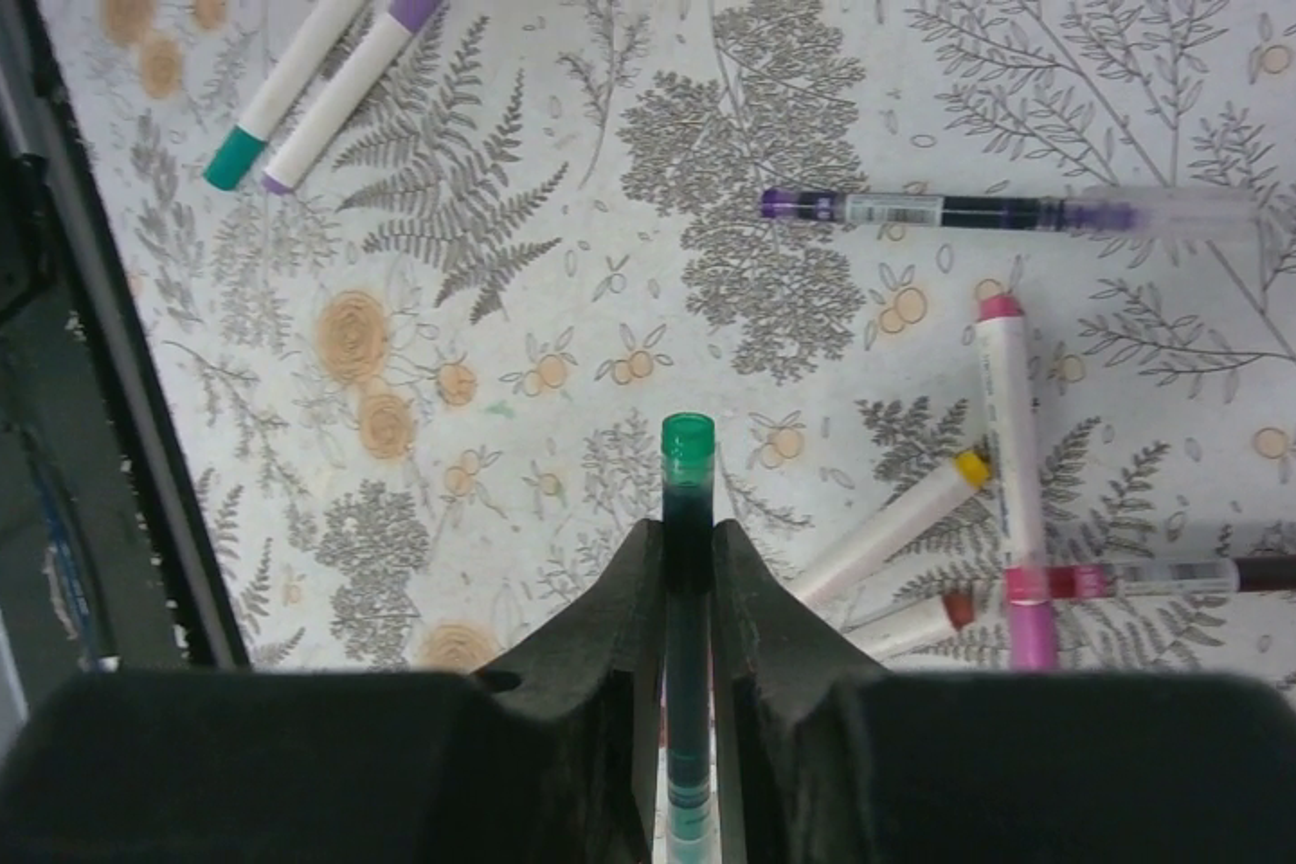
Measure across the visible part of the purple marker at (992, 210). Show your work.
Real size: about 14.0 cm
Endpoints: (762, 207), (1253, 215)
Size in the image = sqrt((1253 - 762)^2 + (215 - 207)^2) = 491 px
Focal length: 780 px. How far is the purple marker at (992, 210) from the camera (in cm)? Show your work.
Depth = focal length * real size / size in the image = 780 * 14.0 / 491 = 22.2 cm
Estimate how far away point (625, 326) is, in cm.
28.6
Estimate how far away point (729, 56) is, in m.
0.270
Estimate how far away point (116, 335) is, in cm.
38.7
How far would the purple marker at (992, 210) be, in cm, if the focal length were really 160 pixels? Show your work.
Depth = focal length * real size / size in the image = 160 * 14.0 / 491 = 4.6 cm
